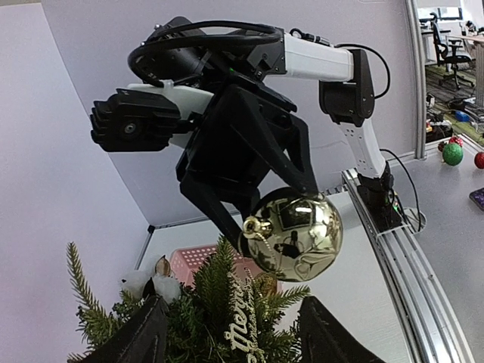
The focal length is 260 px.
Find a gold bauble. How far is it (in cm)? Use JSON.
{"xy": [293, 234], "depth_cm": 12.3}
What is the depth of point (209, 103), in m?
0.19
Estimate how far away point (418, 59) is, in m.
0.58
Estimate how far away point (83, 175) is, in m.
0.68
